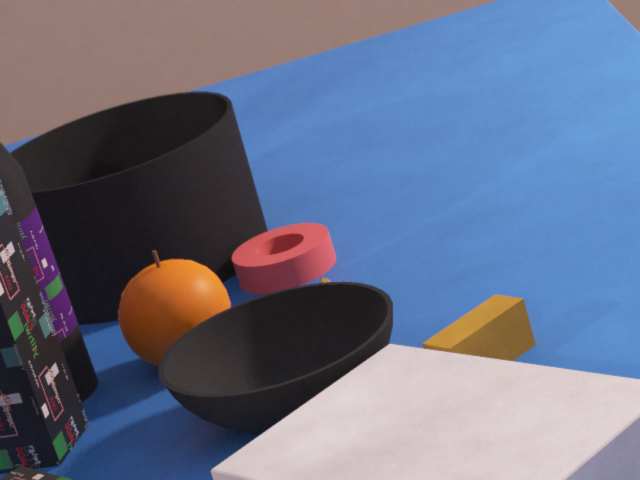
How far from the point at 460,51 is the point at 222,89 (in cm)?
23.0

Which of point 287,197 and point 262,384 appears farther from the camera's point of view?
point 287,197

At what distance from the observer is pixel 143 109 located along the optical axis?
131.7cm

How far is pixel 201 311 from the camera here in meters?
1.066

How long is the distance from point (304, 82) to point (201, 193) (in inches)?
17.21

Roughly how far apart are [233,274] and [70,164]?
0.575 feet

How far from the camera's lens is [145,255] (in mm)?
1181

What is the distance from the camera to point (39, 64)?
149.14 inches

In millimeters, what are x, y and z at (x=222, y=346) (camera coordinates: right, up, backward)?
(-54, -59, -1037)

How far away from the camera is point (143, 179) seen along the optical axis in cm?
116.6

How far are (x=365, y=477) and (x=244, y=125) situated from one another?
746 millimetres

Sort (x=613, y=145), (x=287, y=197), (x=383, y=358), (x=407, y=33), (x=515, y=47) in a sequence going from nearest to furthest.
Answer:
(x=383, y=358)
(x=613, y=145)
(x=287, y=197)
(x=515, y=47)
(x=407, y=33)

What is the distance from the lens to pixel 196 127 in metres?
1.305

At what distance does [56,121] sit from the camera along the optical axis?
3830mm

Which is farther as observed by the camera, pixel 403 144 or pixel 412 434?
pixel 403 144

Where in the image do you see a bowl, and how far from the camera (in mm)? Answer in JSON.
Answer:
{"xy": [275, 352], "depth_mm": 1041}

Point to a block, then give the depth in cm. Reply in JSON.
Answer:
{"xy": [488, 331], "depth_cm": 96.3}

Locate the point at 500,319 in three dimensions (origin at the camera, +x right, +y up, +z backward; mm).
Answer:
(93, -41, -968)

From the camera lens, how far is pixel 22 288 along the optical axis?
3.304ft
